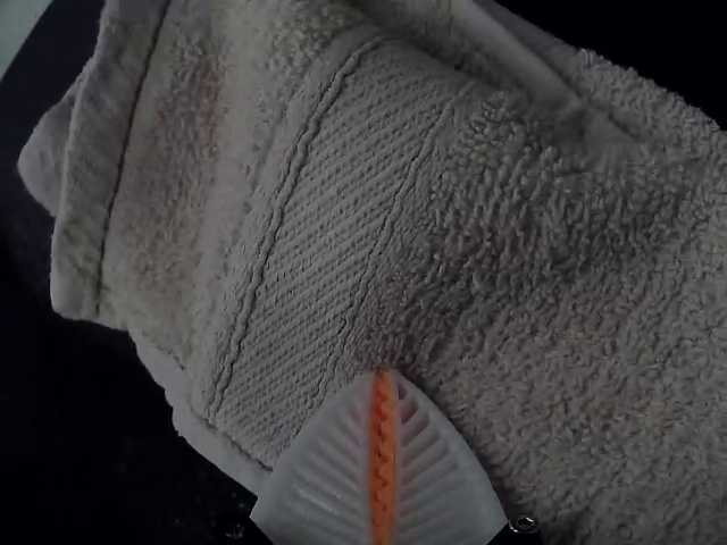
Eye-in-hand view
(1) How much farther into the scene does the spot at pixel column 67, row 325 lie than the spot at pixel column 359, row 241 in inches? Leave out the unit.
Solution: 3.3
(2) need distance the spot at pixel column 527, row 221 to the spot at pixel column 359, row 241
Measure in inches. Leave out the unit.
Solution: 1.3
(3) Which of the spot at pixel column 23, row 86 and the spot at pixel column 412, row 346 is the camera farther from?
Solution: spot at pixel column 23, row 86
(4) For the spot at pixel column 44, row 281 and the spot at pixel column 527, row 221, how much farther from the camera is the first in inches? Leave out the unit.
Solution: 4.5
